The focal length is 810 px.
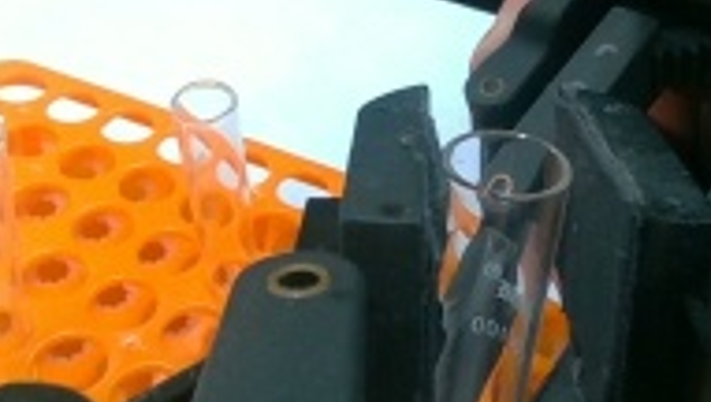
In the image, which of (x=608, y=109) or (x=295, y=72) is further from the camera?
(x=295, y=72)

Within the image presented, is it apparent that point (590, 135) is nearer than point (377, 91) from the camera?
Yes

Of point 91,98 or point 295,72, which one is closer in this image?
point 91,98

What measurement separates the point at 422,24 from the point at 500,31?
300 mm

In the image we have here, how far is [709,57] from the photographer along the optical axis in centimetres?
14.6

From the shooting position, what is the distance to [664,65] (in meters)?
0.15

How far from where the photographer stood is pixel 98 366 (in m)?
0.22

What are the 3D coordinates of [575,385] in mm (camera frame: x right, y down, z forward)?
(27, 23, 100)

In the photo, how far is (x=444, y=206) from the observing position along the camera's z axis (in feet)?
0.29

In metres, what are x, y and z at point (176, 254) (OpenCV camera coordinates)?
(-0.052, 0.016, 0.245)

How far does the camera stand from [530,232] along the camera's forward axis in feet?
0.29

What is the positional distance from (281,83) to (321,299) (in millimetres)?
335

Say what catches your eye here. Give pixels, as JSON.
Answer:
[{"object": "glass tube", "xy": [496, 314]}]

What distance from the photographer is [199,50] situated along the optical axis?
1.358ft

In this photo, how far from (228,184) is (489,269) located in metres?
0.12

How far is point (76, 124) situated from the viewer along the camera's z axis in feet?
0.93

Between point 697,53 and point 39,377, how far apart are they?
0.17 m

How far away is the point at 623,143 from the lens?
0.09 metres
